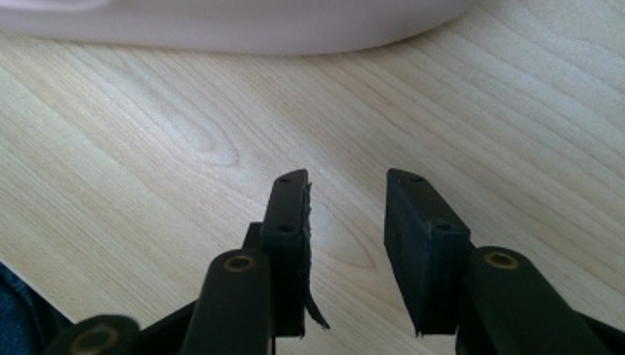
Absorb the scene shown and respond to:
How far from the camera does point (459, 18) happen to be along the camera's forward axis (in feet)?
0.501

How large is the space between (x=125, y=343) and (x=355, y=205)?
0.121 m

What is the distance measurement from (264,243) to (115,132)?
0.138m

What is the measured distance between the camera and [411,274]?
0.272 feet

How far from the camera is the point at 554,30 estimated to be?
0.486 ft

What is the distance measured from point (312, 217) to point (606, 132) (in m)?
0.125

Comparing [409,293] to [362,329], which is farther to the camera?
[362,329]

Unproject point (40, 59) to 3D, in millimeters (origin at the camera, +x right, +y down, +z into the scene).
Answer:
(-131, -57, 181)

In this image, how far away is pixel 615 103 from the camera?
0.148m

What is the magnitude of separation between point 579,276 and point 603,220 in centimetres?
2.5

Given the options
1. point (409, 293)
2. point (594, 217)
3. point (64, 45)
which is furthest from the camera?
point (64, 45)

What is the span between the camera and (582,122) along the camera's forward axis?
0.492 feet

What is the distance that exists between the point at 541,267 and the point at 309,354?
0.109 metres

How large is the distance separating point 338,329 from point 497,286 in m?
0.122

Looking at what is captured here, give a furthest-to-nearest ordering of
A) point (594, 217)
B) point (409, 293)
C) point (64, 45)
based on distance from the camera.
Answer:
1. point (64, 45)
2. point (594, 217)
3. point (409, 293)

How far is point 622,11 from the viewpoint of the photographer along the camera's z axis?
0.144 metres

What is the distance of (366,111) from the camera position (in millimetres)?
161

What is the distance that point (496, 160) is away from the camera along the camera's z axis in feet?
0.511

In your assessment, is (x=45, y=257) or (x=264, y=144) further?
(x=45, y=257)

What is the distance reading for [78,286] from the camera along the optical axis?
0.621ft

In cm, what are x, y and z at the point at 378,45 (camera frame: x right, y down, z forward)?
(2.6, -5.1, 14.6)

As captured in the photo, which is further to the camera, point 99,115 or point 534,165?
point 99,115

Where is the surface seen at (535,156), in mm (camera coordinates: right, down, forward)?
(92, -9, 154)
